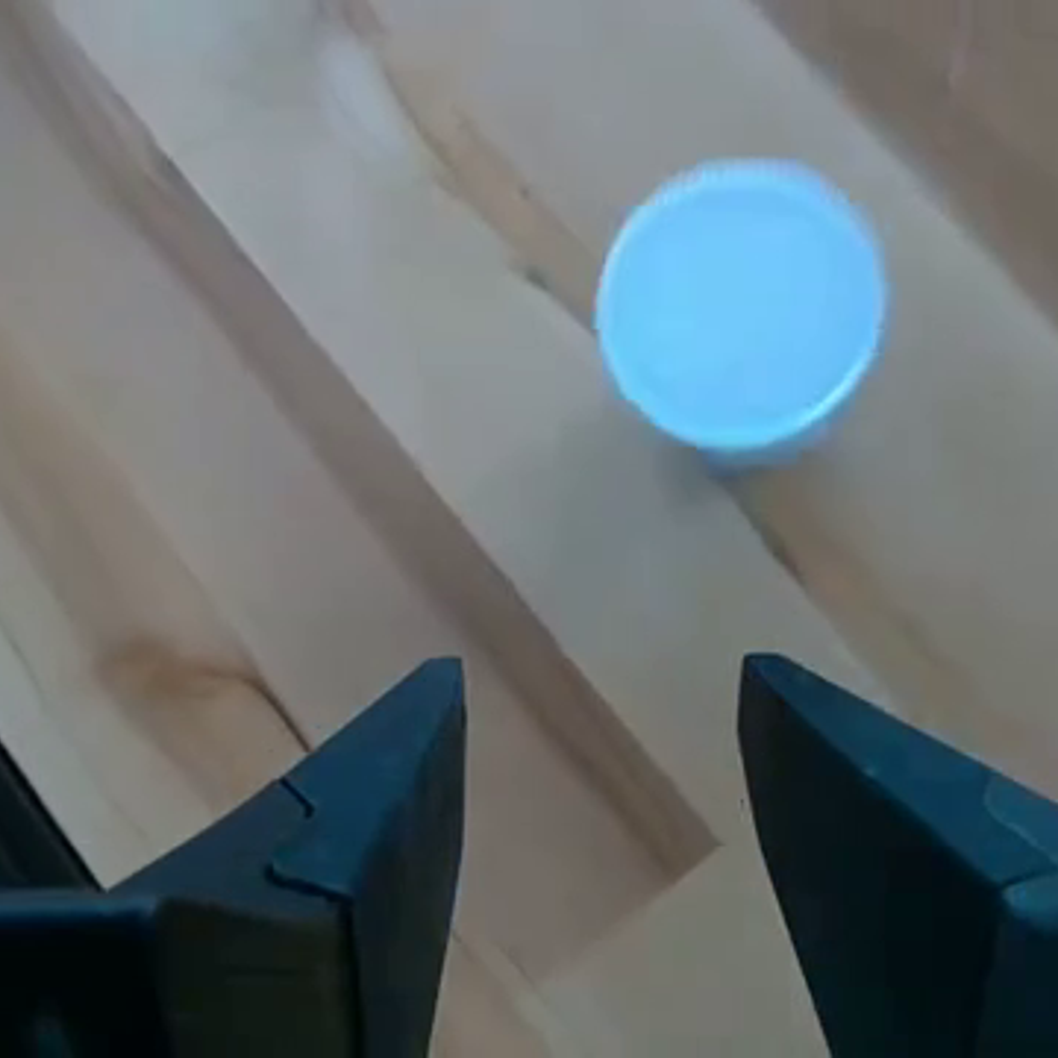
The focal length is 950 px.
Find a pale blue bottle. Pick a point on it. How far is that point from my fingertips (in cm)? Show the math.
Where the fingertips would meet: at (619, 691), depth ~ 10.9 cm
Pale blue bottle: at (739, 304), depth ~ 8.9 cm
Ahead = object depth - fingertip depth = 8.9 - 10.9 = -2.0 cm
Right of the fingertips ~ 0.9 cm
Down from the fingertips ~ -4.0 cm
Distance = sqrt(ahead**2 + right**2 + down**2) = sqrt((-2.0)**2 + 0.9**2 + (-4.0)**2) = 4.6 cm
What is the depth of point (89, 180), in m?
0.174
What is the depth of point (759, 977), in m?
0.149
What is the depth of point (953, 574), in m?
0.142
